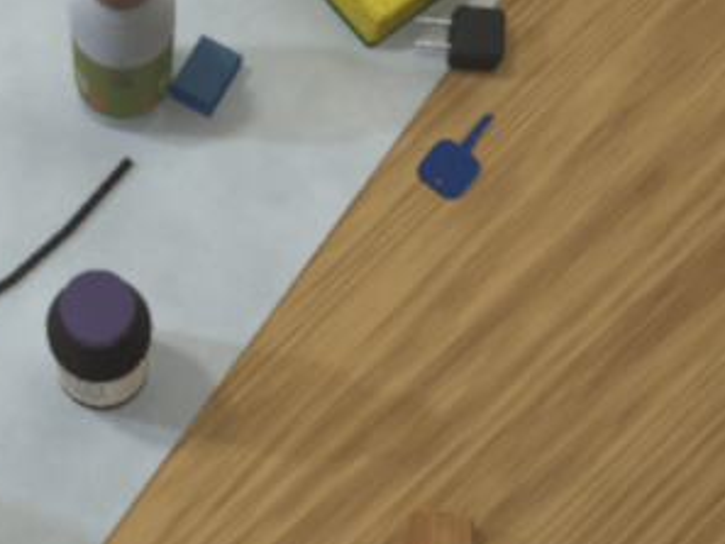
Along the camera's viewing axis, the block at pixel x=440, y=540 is 643 millimetres out.
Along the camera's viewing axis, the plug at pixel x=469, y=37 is 712 millimetres out.
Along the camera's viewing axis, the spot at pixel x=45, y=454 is 643 millimetres out.
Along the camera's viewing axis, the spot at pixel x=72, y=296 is 540 millimetres out.
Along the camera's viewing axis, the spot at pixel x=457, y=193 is 711 millimetres out.
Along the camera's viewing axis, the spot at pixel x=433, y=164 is 714 millimetres out.
